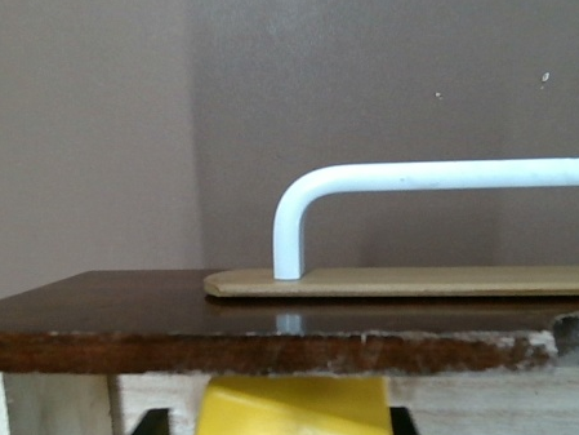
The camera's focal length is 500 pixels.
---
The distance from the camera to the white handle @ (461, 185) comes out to 12.7 cm.
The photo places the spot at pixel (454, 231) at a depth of 26.7 cm.
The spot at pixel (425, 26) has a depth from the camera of 25.6 cm.
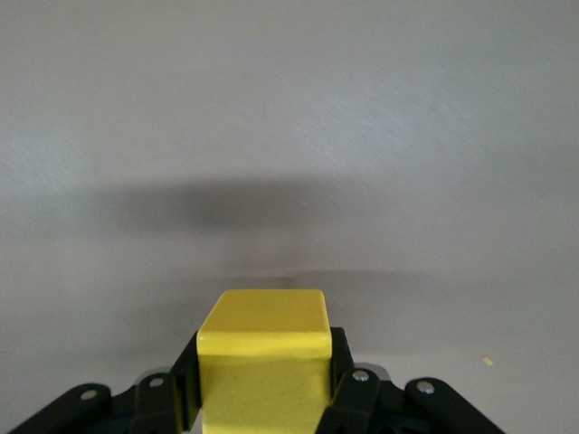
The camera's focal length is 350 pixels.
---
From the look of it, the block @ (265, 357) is 12.6 cm from the camera.
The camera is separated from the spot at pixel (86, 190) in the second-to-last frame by 29.2 cm.
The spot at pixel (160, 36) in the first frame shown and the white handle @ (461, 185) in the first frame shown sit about 20.6 cm from each other.
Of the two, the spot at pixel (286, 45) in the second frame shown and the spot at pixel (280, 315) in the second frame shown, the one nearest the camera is the spot at pixel (280, 315) in the second frame shown.
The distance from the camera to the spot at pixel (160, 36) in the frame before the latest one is 27.6 cm.
